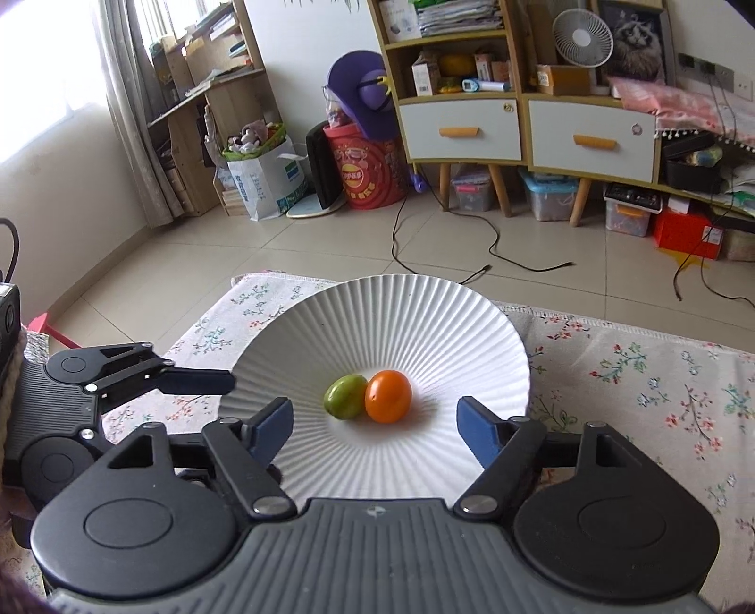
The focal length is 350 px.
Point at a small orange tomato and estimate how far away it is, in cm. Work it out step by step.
Location: (389, 388)
Endpoints: (388, 370), (388, 423)
Apparent size = 423 - 370 = 53 px
True size ≈ 3.4 cm
Distance from the camera = focal length · true size / apparent size = 350 · 3.4 / 53 = 22.5 cm
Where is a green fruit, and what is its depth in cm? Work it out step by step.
Location: (344, 397)
Endpoints: (342, 419), (347, 375)
Apparent size = √((347 - 342)² + (419 - 375)²) = 44 px
True size ≈ 3.0 cm
Distance from the camera = focal length · true size / apparent size = 350 · 3.0 / 44 = 23.9 cm
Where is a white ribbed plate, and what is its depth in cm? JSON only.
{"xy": [431, 329], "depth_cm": 26.1}
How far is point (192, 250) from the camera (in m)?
1.512
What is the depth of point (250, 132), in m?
1.269
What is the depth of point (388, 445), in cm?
21.4
